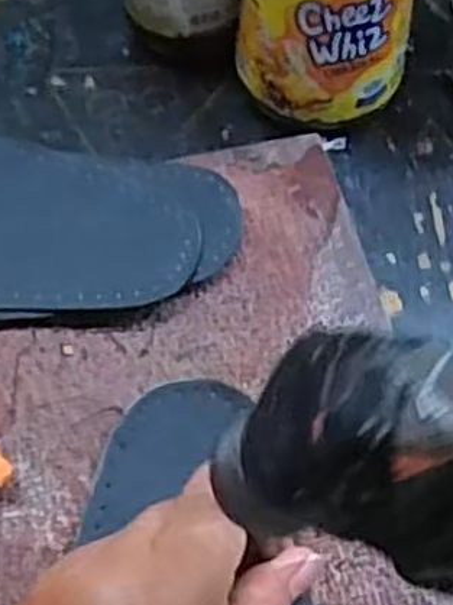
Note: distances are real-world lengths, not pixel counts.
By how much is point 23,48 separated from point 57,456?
0.740 feet

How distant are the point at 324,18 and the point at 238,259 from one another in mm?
105

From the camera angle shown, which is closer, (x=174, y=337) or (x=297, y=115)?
(x=174, y=337)

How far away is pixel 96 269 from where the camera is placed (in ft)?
1.23

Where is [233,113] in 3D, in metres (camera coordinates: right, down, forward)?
(0.004, -0.090, 0.454)

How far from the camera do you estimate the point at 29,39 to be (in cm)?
47.7

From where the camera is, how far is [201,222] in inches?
15.07

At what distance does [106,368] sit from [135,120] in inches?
5.59

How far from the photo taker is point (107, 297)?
0.37 metres

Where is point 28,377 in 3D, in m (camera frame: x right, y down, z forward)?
(-0.075, 0.028, 0.361)

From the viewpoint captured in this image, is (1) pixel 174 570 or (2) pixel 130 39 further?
(2) pixel 130 39

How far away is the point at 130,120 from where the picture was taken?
453mm

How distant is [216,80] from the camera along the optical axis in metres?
0.47

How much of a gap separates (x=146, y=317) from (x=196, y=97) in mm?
136

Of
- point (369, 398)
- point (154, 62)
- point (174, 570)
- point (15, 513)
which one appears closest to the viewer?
point (369, 398)

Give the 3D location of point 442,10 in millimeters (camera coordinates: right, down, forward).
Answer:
(113, -152, 495)

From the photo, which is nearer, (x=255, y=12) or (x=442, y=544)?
(x=442, y=544)

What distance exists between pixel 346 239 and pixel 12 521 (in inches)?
6.76

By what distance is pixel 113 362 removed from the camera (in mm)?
365

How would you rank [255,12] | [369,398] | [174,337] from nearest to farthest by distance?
[369,398] → [174,337] → [255,12]

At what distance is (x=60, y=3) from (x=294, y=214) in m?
0.19

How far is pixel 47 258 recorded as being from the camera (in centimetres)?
37.9

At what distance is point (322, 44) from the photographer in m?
0.40
